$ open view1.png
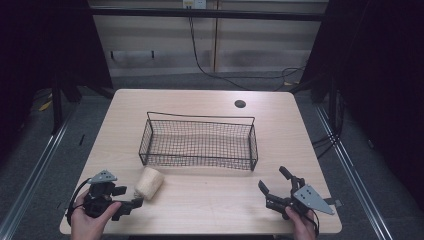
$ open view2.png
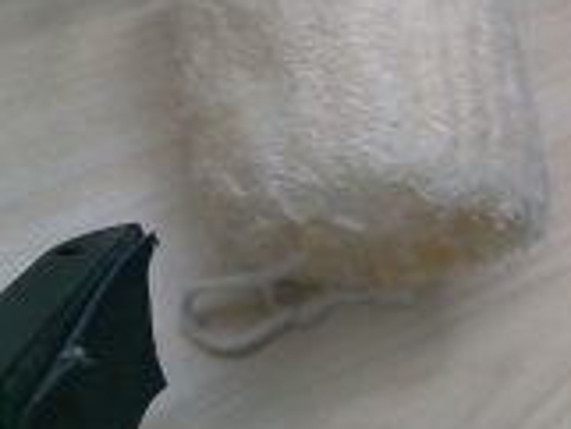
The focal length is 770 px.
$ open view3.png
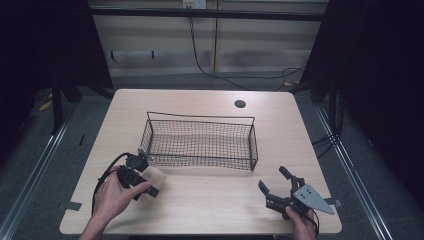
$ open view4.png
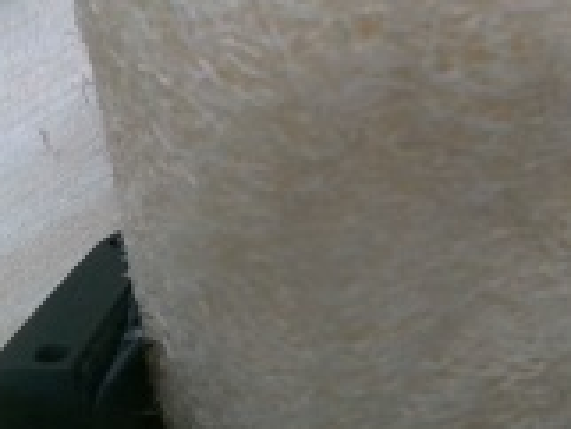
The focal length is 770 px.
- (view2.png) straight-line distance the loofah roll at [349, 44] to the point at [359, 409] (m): 0.073
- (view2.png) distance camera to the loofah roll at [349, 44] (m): 0.114
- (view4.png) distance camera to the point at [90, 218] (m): 0.131
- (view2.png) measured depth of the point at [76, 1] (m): 0.173
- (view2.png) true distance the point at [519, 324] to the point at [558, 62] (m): 0.073
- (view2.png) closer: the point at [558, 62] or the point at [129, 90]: point at [129, 90]
